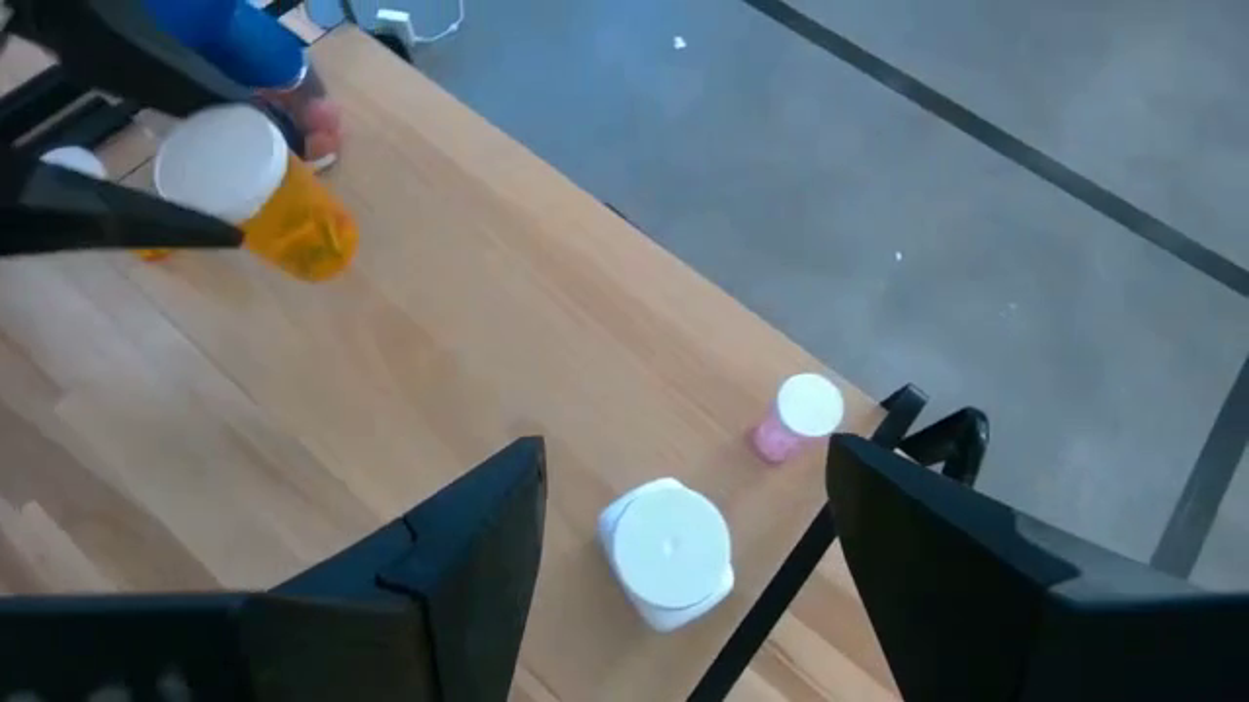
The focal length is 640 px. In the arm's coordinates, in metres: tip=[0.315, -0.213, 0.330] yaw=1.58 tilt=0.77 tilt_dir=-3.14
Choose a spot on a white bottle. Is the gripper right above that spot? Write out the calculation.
White bottle: at (668, 552)
Going straight down, the gripper lands at: (667, 541)
Offset right in the picture ≈ 0.001 m
Offset up in the picture ≈ -0.003 m
Picture right, in the arm's axes = (cos(yaw), sin(yaw)) = (cos(1.58), sin(1.58)) = (-0.009, 1.000)
Picture up, in the arm's axes = (-sin(yaw), cos(yaw)) = (-1.000, -0.009)
Move = offset right * picture right + offset up * picture up = 0.001 * (-0.009, 1.000) + (-0.003) * (-1.000, -0.009) = (0.003, 0.001) m
Target = tip + move = (0.315, -0.213) + (0.003, 0.001) = (0.318, -0.212) m
Distance to move = sqrt(0.003^2 + 0.001^2) = 0.003 m
Lined up (within 0.02 m)? 0.003 < 0.02, so yes
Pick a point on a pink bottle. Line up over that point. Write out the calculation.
Pink bottle: at (797, 416)
Going straight down, the gripper lands at: (667, 541)
Offset right in the picture ≈ 0.053 m
Offset up in the picture ≈ 0.051 m
Picture right, in the arm's axes = (cos(yaw), sin(yaw)) = (cos(1.58), sin(1.58)) = (-0.009, 1.000)
Picture up, in the arm's axes = (-sin(yaw), cos(yaw)) = (-1.000, -0.009)
Move = offset right * picture right + offset up * picture up = 0.053 * (-0.009, 1.000) + 0.051 * (-1.000, -0.009) = (-0.051, 0.053) m
Target = tip + move = (0.315, -0.213) + (-0.051, 0.053) = (0.264, -0.160) m
Distance to move = sqrt((-0.051)^2 + 0.053^2) = 0.074 m
Lined up to begin with (within 0.02 m)? 0.074 >= 0.02, so no
